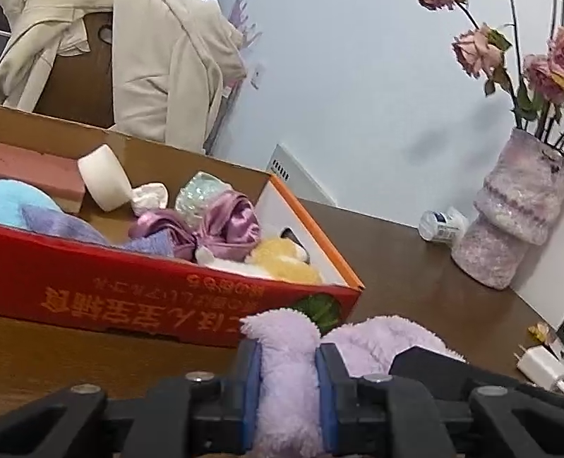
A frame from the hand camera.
[request] From where this photo was taken, how far away is the red cardboard box @ column 124, row 294 (inches)? Answer in a sentence.
[reply] It's 13.1 in away.
[request] From where this photo was taken, how far away is the white foam cup @ column 103, row 178 (inches)? Answer in a sentence.
[reply] It's 18.3 in away.
[request] From where this photo was taken, how far away is the yellow plush @ column 286, row 266 (inches)? Answer in a sentence.
[reply] It's 16.7 in away.
[request] From where this photo was taken, how far away is the small bottle @ column 442, row 224 (inches)? Answer in a sentence.
[reply] It's 32.4 in away.
[request] From where this photo was taken, how far away is the coat-draped chair @ column 124, row 72 (inches)? Answer in a sentence.
[reply] It's 40.9 in away.
